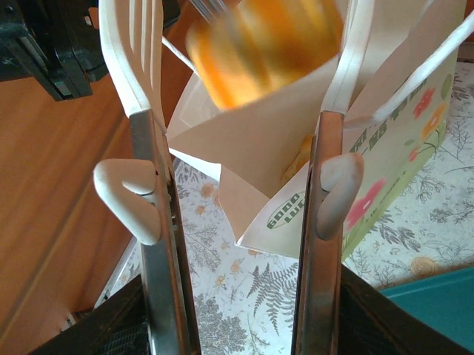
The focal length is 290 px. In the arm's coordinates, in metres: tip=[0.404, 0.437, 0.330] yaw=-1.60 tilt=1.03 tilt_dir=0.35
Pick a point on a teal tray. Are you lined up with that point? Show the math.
Teal tray: pixel (440, 299)
Where the gripper would land if it went straight down: (244, 276)
Offset right in the picture ≈ 0.058 m
Offset up in the picture ≈ 0.003 m
Picture right, in the arm's axes = (cos(yaw), sin(yaw)) = (cos(-1.60), sin(-1.60)) = (-0.029, -1.000)
Picture up, in the arm's axes = (-sin(yaw), cos(yaw)) = (1.000, -0.029)
Move = offset right · picture right + offset up · picture up = 0.058 · (-0.029, -1.000) + 0.003 · (1.000, -0.029) = (0.001, -0.058) m
Goal = tip + move = (0.404, 0.437) + (0.001, -0.058) = (0.405, 0.379) m
Length of the move = √(0.001² + (-0.058)²) = 0.058 m
Lined up (within 0.02 m)? 0.058 ≥ 0.02, so no
